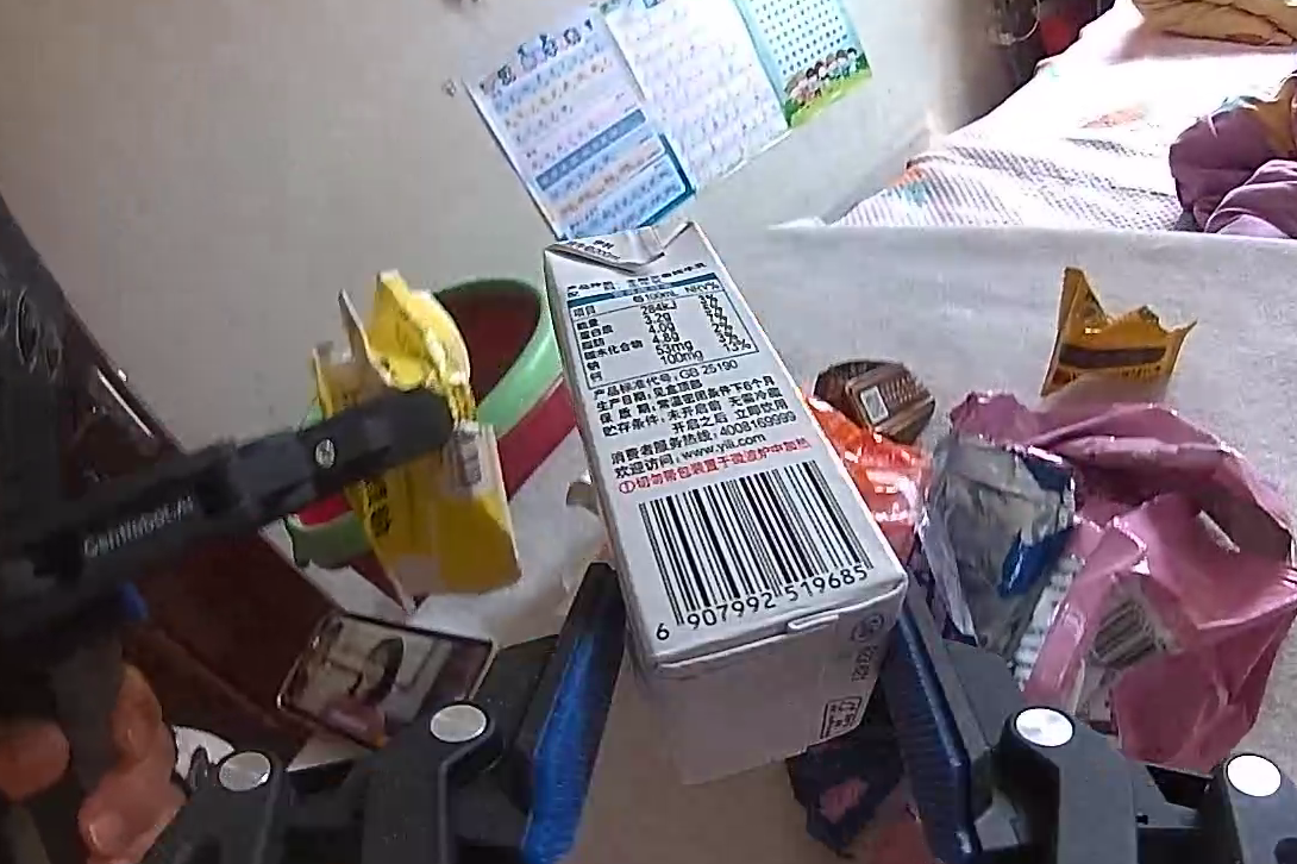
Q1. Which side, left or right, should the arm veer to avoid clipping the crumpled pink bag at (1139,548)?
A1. left

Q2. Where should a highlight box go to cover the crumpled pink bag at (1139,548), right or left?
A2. right

